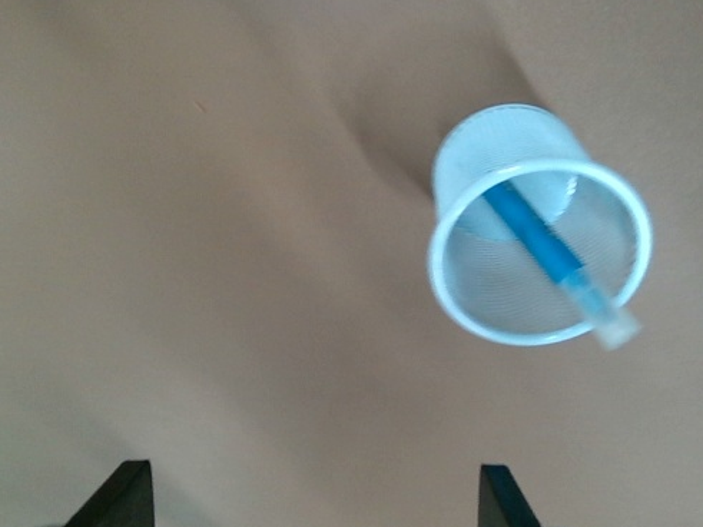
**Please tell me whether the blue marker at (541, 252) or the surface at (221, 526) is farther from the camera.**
surface at (221, 526)

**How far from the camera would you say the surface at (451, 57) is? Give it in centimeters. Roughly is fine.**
28

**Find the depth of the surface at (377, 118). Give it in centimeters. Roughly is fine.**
30

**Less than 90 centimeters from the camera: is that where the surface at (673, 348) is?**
Yes

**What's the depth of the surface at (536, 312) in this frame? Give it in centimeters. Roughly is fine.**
26

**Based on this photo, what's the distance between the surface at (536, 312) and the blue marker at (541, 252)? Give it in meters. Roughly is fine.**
0.03

